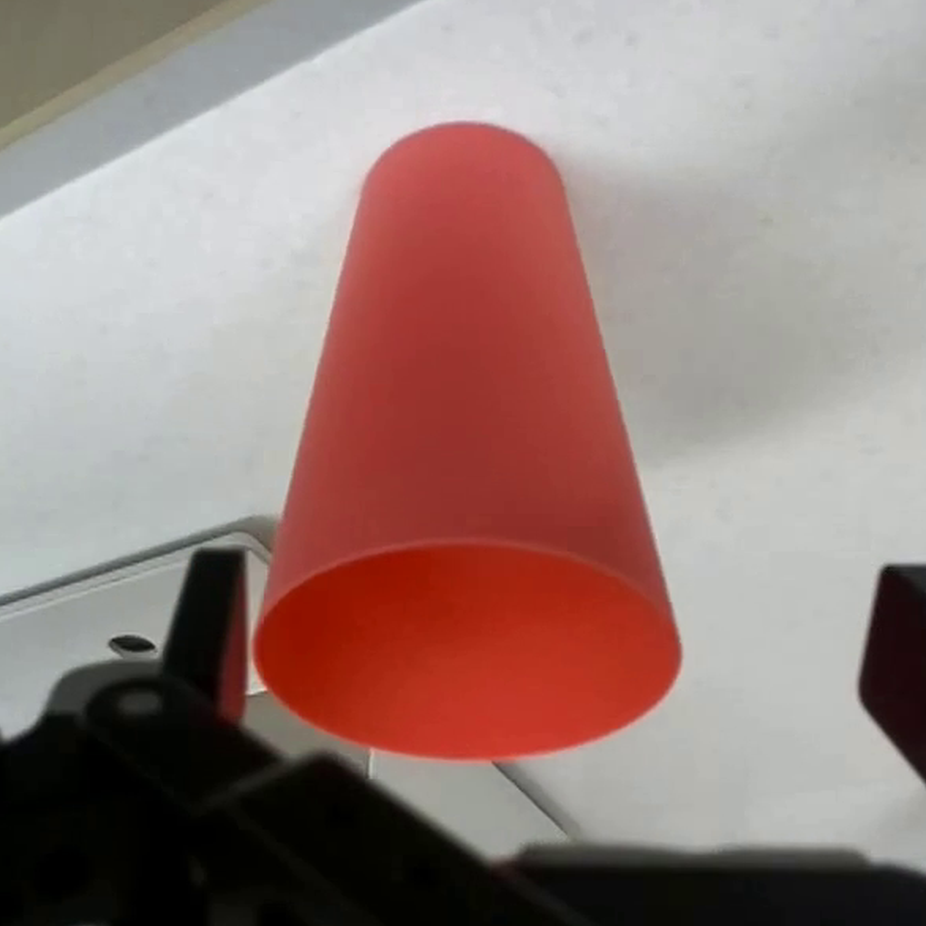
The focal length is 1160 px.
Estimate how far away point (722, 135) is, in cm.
30.9
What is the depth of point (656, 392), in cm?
38.7
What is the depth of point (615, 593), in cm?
24.6
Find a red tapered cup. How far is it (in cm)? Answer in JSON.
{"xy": [470, 626], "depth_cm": 27.5}
